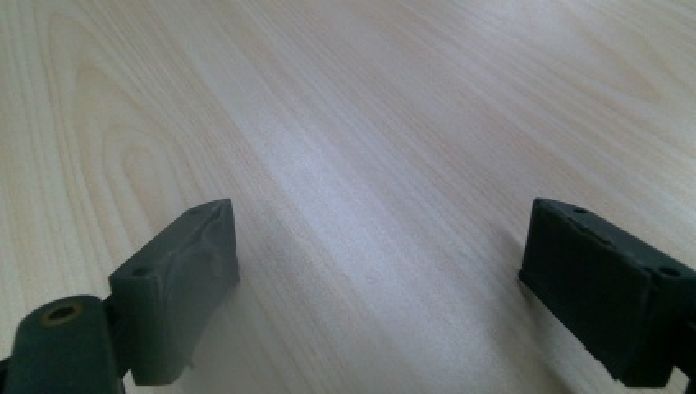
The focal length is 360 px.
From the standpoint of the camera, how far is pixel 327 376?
9.0cm

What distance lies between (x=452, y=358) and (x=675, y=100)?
130 mm

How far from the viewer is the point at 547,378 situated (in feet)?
0.293

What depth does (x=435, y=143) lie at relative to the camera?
4.90 inches

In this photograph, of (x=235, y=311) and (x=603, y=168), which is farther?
(x=603, y=168)

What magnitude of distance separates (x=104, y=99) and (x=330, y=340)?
0.123 meters

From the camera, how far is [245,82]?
0.456ft

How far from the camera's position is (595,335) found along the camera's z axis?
0.069 metres

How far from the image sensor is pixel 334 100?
0.134 m

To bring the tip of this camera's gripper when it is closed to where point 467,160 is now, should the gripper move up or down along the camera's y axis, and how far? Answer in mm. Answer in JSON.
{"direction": "up", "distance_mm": 19}

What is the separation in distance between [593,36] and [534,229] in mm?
117

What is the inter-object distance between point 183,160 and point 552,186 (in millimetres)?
124

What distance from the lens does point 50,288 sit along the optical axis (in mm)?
101

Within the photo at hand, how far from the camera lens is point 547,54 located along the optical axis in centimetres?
14.5

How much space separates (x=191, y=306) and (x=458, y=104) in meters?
0.111

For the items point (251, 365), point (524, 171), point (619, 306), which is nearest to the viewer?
point (619, 306)

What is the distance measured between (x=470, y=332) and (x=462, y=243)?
0.083ft

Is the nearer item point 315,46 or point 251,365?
point 251,365

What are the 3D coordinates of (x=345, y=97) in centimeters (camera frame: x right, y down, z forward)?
(-0.1, -3.7, 13.5)

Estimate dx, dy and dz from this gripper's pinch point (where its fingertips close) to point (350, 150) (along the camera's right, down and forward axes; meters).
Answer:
(-0.008, -0.023, 0.011)

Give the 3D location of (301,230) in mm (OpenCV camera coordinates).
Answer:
(-14, 10, 109)

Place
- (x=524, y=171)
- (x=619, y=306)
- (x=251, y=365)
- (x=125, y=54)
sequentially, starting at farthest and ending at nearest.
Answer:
(x=125, y=54)
(x=524, y=171)
(x=251, y=365)
(x=619, y=306)

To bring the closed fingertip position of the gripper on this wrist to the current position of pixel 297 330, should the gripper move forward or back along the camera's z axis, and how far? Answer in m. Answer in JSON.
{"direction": "back", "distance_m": 0.017}

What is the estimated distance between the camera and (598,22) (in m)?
0.154

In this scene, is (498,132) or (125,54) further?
(125,54)

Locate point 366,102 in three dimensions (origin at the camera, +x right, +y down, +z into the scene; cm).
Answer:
(0.7, -3.5, 13.4)

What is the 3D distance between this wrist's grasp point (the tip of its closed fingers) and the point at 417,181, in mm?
19
